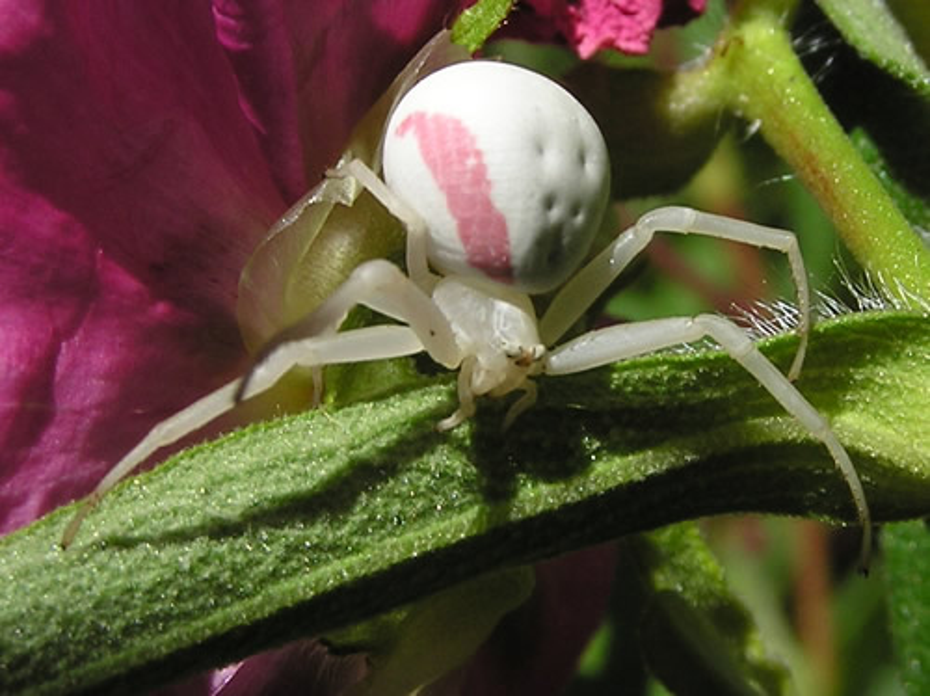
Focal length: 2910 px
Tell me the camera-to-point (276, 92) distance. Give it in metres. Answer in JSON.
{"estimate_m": 0.083}
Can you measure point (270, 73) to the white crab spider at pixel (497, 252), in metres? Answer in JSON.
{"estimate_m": 0.008}
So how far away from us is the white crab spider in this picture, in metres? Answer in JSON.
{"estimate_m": 0.084}
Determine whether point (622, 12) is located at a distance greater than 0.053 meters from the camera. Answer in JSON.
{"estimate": true}
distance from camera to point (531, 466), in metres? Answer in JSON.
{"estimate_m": 0.081}
